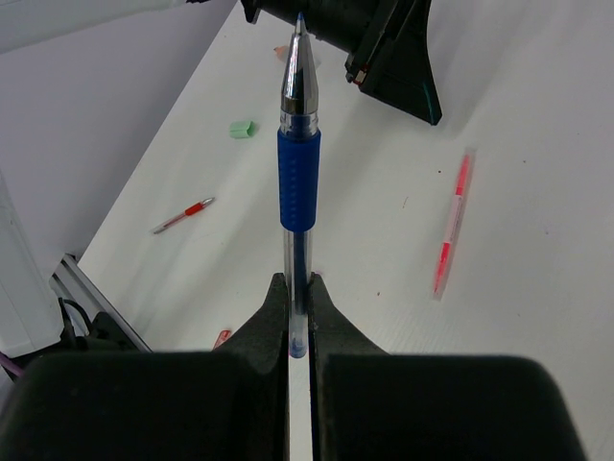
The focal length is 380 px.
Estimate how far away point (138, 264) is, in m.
0.58
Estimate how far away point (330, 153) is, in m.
0.46
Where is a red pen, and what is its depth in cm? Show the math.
Pixel: (457, 208)
Endpoints: (436, 298), (470, 153)
Apparent size = √((470 − 436)² + (298 − 153)²) = 149 px
True size ≈ 14.7 cm
Distance = focal length × true size ÷ apparent size = 380 × 14.7 ÷ 149 = 37.5 cm
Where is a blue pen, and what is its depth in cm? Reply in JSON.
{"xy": [299, 133], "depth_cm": 8.5}
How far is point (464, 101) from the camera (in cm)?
39.1
